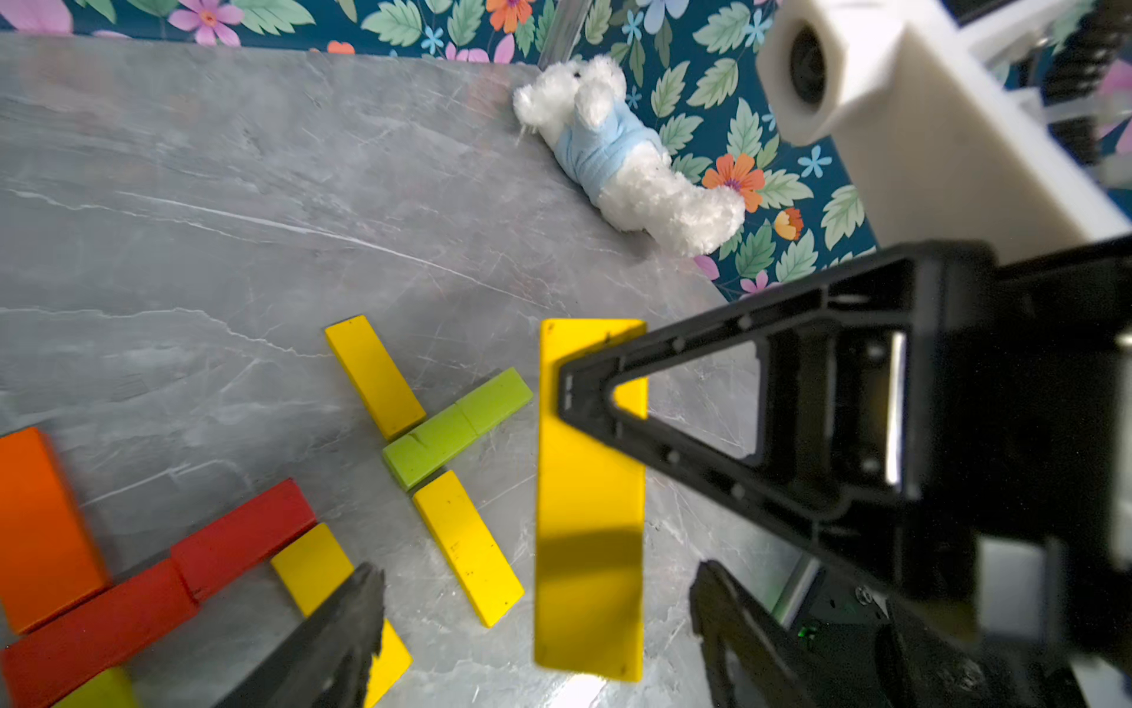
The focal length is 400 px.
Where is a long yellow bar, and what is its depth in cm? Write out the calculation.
Position in the image: (588, 489)
Endpoints: (537, 499), (646, 501)
Size in the image = sqrt((646 - 537)^2 + (501 - 499)^2) = 109 px
Physical size: about 2.9 cm
Depth = focal length * physical size / size in the image = 400 * 2.9 / 109 = 10.6 cm
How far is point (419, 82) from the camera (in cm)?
50.0
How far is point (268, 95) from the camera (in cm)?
39.0
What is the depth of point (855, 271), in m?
0.07
